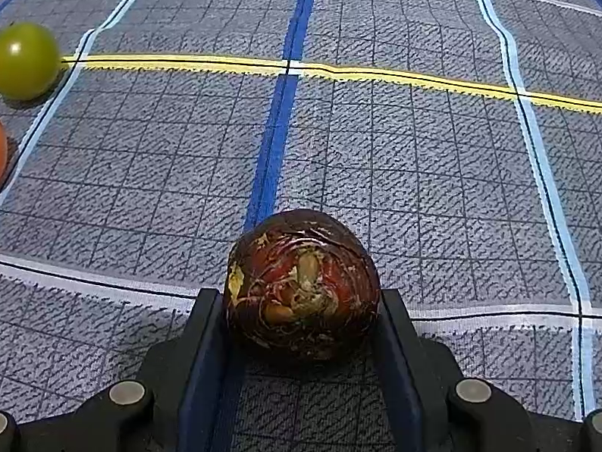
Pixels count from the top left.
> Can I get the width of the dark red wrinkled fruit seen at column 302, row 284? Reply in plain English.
It measures about 0.037 meters.
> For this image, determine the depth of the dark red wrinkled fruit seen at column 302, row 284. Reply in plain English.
Estimated at 0.100 meters.
